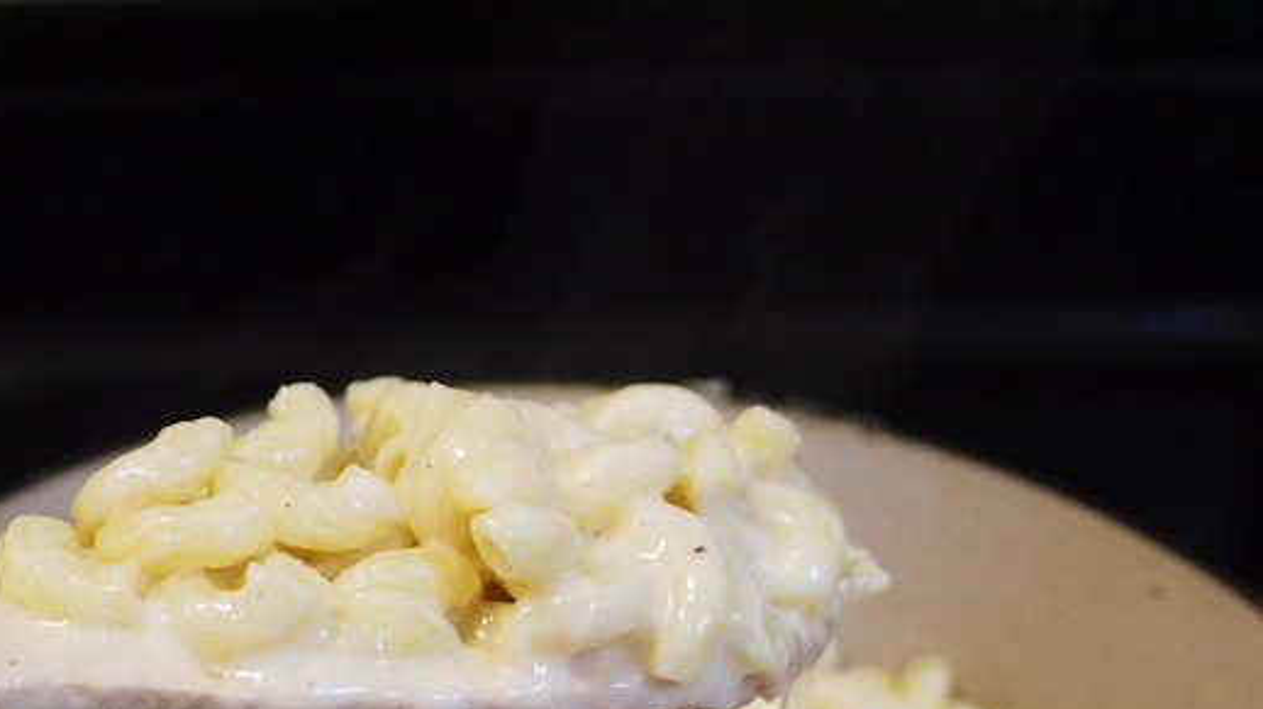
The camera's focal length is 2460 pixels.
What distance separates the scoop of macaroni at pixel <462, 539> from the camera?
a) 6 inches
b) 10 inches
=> b)
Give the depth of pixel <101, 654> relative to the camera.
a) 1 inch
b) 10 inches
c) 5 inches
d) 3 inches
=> b)
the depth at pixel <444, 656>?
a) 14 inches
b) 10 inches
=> b)
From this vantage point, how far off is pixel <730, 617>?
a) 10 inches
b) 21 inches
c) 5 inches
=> a)
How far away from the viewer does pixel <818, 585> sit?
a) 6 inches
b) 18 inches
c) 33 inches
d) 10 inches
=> d)
